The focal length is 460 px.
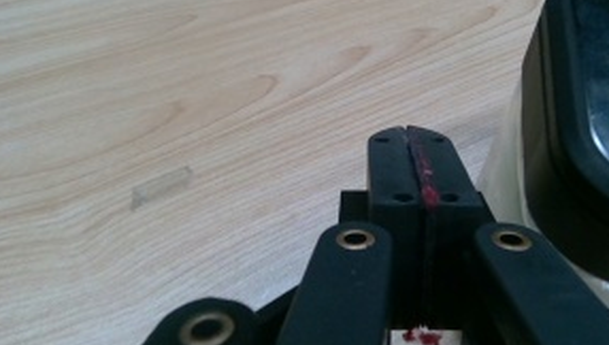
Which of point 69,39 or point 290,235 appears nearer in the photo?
point 290,235

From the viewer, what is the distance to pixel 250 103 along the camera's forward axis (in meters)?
0.203

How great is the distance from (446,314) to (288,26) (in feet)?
0.617

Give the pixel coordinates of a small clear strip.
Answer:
(160,184)

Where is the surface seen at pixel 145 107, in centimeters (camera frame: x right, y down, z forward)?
(-6.6, -2.8, 20.3)

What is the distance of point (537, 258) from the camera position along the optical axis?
0.211ft

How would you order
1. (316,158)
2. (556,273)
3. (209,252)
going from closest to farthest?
(556,273)
(209,252)
(316,158)

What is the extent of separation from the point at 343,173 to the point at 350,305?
0.121 meters

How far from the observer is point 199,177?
180 mm

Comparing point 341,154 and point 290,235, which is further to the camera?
point 341,154

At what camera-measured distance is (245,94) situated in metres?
0.206

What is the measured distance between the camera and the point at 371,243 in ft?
0.234

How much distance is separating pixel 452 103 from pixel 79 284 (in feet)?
0.515

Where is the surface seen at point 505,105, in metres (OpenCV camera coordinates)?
(0.091, -0.030, 0.199)

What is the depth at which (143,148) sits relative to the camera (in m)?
0.189

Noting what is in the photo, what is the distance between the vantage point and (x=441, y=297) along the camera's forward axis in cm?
8.0

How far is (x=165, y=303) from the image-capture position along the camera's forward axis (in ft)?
0.495

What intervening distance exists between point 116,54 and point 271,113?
8.4cm
